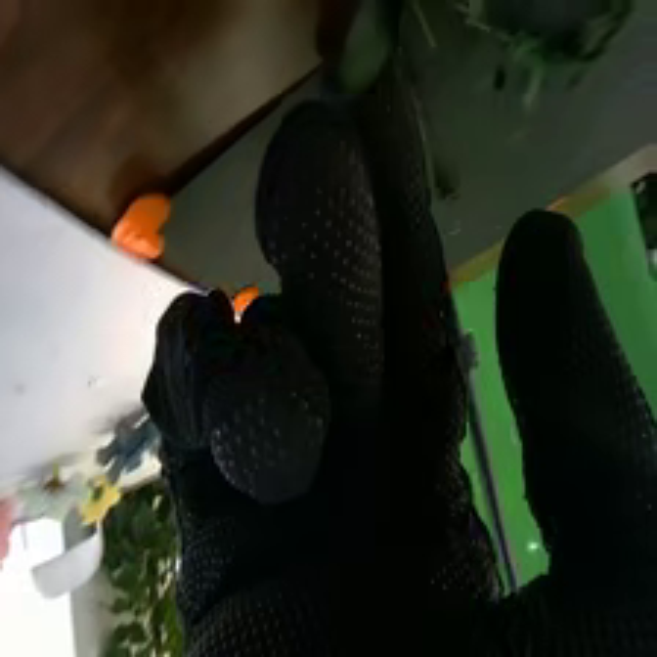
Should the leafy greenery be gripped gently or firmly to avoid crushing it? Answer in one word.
Gently

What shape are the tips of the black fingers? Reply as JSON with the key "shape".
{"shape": "rounded"}

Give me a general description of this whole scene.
Black, dotted fingers fill much of the view and look dark against the background. Around them are a brown surface, a pale area, a bright green area and some leafy greenery. A few small, colourful items are also visible.

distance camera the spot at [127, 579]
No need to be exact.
259 cm

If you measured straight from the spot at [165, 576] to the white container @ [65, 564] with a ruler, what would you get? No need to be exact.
67 cm

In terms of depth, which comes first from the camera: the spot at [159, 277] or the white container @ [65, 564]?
the spot at [159, 277]

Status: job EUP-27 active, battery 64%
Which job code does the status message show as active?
The active job code is EUP-27.

